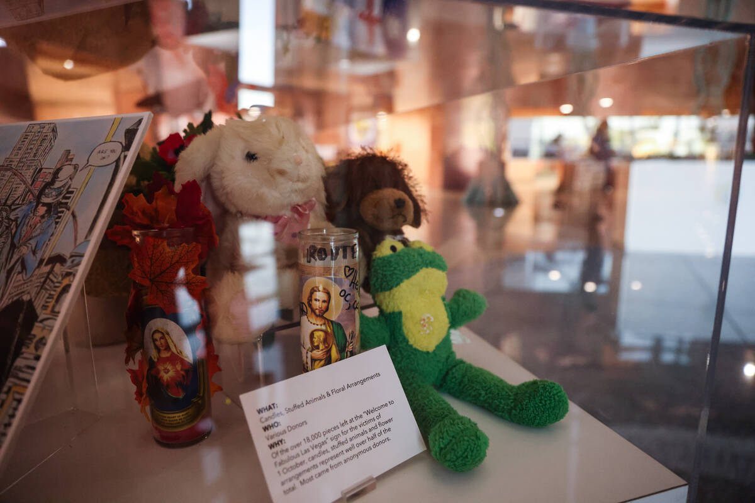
If you measured the tall glass candle jar at pixel (173, 342) with a tape, what would you get along its longest side, in cm? A rough figure will do.

The longest measurement of the tall glass candle jar at pixel (173, 342) is around 20 cm.

Can the hand, opened 10 cm, get around the white plush bunny? Reply YES or NO.

NO

Roughly how far is the white plush bunny at pixel (254, 192) from the tall glass candle jar at pixel (173, 342) in the actual scene, in cm? A rough figure will do.

Between the white plush bunny at pixel (254, 192) and the tall glass candle jar at pixel (173, 342), the distance is 18 cm.

check: width of the tall glass candle jar at pixel (173, 342) < 3 cm? Reply YES or NO.

NO

